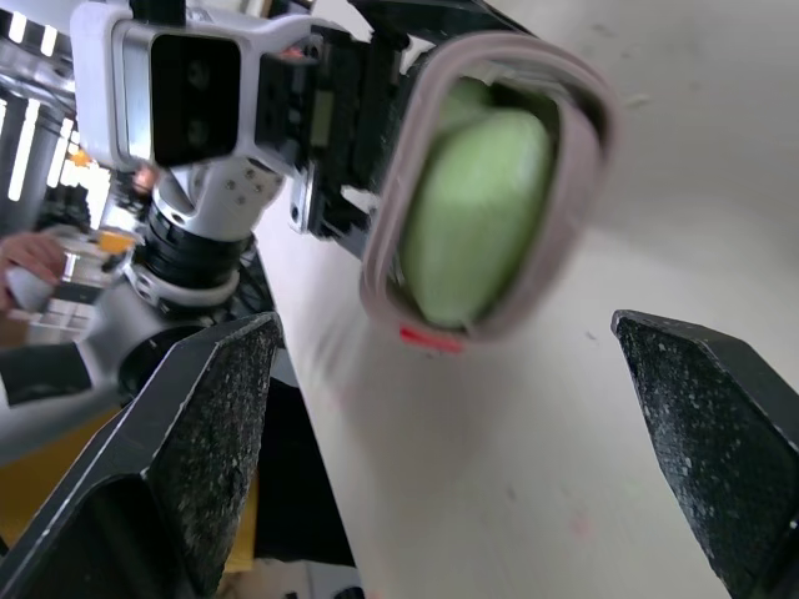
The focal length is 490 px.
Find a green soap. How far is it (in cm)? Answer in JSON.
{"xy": [470, 230], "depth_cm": 9.8}
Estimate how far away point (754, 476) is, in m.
0.063
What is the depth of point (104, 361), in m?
0.298
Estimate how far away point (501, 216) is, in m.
0.096
